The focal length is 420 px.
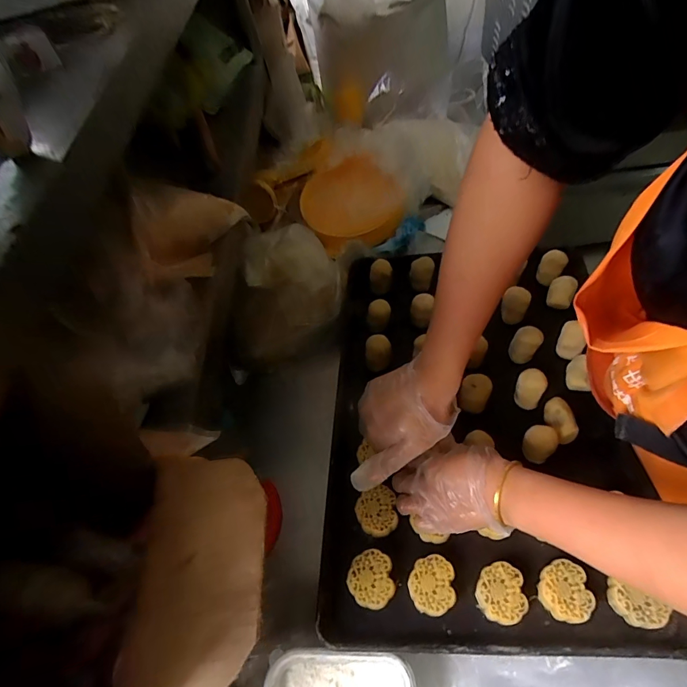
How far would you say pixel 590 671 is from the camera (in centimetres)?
40.6

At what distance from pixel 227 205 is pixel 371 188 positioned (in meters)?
0.288

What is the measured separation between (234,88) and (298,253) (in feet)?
1.234

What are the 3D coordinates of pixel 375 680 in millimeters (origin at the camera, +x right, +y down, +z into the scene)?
(36, 365, 415)

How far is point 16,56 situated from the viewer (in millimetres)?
441

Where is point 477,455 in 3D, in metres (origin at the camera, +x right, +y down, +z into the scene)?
(0.144, 0.121, 0.419)

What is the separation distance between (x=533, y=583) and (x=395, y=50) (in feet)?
3.812

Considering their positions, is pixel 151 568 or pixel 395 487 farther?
pixel 395 487

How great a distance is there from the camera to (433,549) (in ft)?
1.546

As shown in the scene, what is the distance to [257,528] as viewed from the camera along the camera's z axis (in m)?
0.271

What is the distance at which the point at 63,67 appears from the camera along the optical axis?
0.469m

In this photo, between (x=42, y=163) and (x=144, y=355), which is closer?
(x=42, y=163)

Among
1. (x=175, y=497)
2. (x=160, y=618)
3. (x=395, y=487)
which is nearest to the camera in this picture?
(x=160, y=618)

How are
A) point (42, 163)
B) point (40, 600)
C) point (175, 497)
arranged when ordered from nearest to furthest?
1. point (175, 497)
2. point (40, 600)
3. point (42, 163)

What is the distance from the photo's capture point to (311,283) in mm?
735

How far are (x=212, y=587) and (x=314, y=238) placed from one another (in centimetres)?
64.3

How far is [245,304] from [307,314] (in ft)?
0.333

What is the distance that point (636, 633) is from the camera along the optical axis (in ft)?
1.207

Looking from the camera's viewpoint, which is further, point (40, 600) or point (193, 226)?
point (193, 226)

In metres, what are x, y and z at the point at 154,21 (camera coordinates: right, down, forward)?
(-0.249, -0.433, 0.644)

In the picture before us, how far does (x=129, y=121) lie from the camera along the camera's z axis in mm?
440

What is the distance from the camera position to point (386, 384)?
0.461 metres

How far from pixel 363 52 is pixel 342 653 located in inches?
47.60
